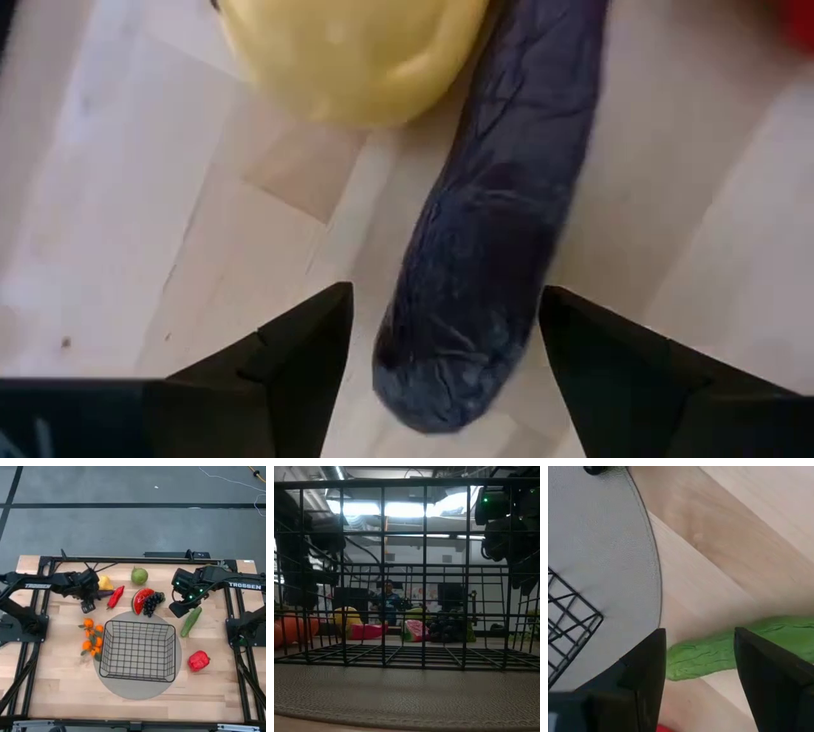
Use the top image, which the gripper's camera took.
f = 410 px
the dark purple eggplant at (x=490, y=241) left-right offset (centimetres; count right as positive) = 0.8
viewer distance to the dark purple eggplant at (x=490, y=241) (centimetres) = 9.6
